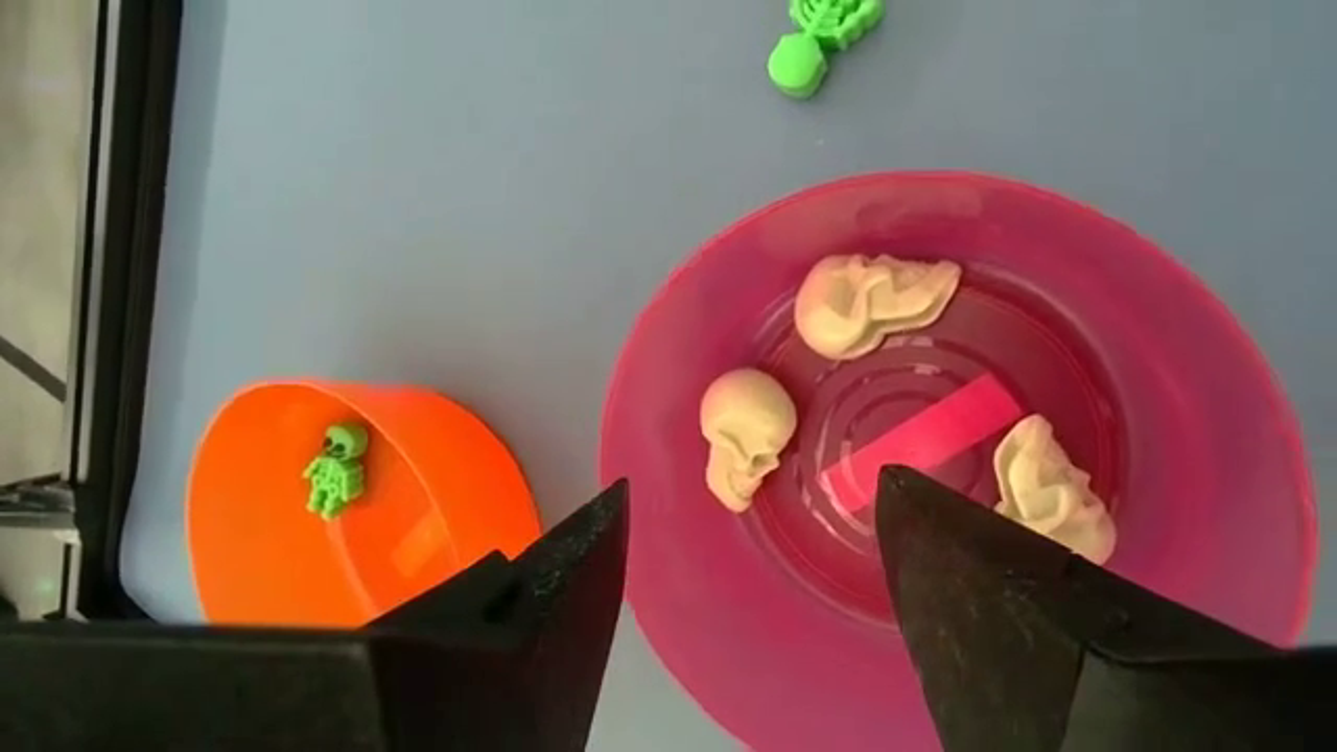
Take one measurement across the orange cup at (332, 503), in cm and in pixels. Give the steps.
True span ≈ 11.2 cm
Edges: (186, 503), (533, 503)
Span in the image = 533 - 186 = 347 px
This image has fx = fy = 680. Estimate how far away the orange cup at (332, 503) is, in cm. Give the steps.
Depth = focal length * true span / span in the image = 680 * 11.2 / 347 = 21.9 cm
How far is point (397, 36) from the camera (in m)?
0.206
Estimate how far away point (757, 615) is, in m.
0.163
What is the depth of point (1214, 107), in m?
0.127
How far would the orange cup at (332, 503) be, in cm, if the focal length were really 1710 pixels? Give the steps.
Depth = focal length * true span / span in the image = 1710 * 11.2 / 347 = 55.2 cm
